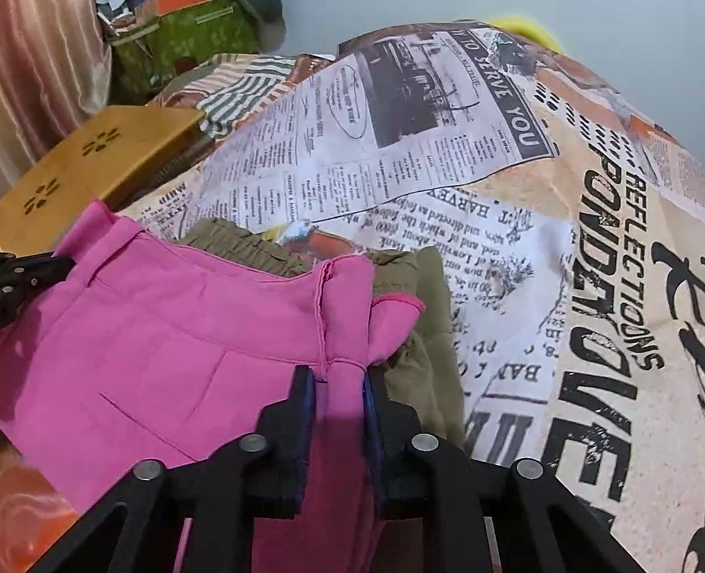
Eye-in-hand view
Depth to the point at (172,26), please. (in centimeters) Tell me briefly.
The point at (172,26) is at a depth of 77.4 centimetres.

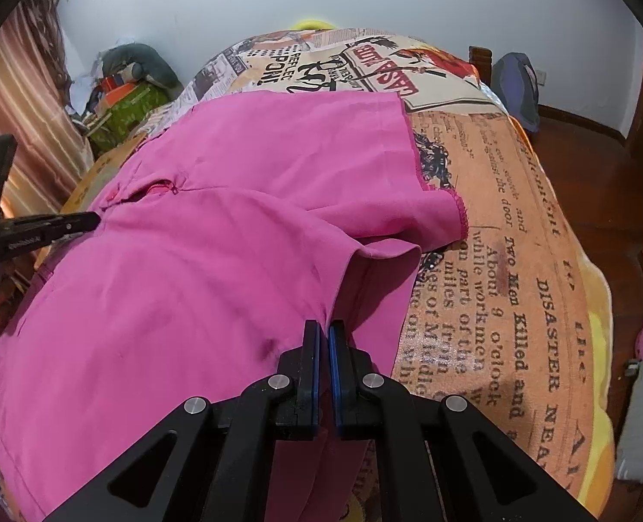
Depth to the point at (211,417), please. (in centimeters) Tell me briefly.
The point at (211,417) is at a depth of 6.3 centimetres.

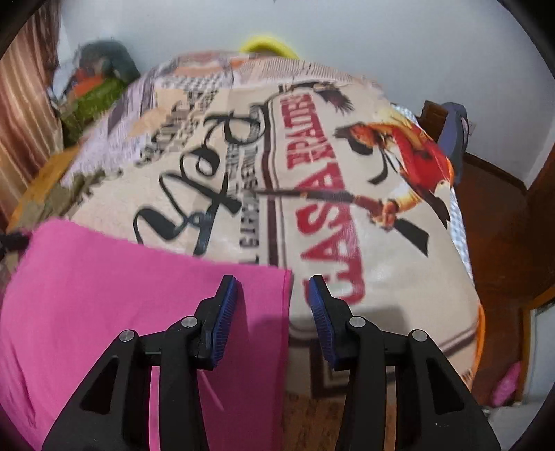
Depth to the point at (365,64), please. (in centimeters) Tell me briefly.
The point at (365,64) is at a depth of 76.0 centimetres.

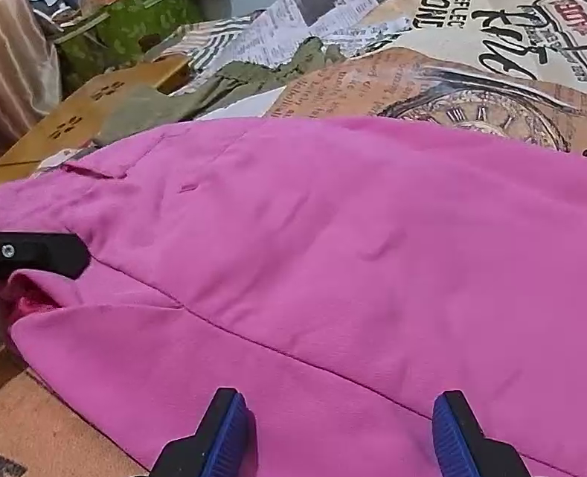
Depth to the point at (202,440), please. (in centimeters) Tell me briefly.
The point at (202,440) is at a depth of 9.0 centimetres.

